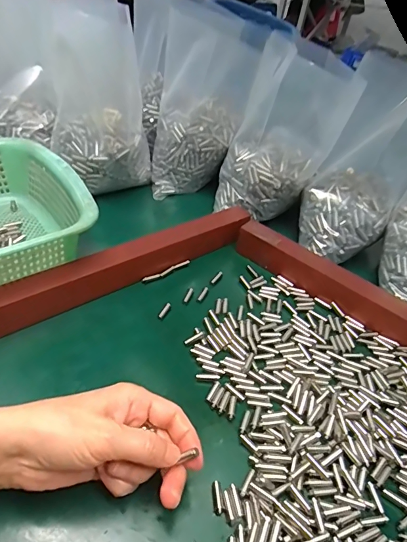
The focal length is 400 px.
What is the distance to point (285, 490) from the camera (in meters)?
0.287

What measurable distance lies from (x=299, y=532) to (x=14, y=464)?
0.612 ft

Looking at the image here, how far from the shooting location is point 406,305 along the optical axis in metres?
0.427

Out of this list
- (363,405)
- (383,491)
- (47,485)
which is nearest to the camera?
(47,485)

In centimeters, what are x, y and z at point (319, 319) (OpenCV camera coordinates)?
(12.3, 5.1, 42.0)

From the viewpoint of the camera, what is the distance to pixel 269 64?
47.7cm

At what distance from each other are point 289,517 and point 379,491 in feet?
0.256

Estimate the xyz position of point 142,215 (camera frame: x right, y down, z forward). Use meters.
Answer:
(-0.087, -0.080, 0.568)

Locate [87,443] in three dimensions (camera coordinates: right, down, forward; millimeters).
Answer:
(-68, 101, 232)

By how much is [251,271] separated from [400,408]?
0.672 ft

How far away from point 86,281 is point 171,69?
1.045 ft

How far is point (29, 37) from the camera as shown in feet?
1.704

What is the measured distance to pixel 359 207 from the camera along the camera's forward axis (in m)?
0.453

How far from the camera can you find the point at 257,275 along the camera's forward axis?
18.26 inches

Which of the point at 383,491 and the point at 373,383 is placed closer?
the point at 383,491

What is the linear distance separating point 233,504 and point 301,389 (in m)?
0.112

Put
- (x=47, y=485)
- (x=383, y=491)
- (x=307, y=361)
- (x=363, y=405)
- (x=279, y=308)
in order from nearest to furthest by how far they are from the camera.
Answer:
(x=47, y=485) < (x=383, y=491) < (x=363, y=405) < (x=307, y=361) < (x=279, y=308)

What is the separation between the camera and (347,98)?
0.424 meters

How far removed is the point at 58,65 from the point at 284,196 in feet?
1.202

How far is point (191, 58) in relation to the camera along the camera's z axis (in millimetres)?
493

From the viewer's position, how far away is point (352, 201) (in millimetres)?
455

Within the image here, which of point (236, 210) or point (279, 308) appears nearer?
point (279, 308)

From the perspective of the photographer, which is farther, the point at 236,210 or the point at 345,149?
the point at 236,210
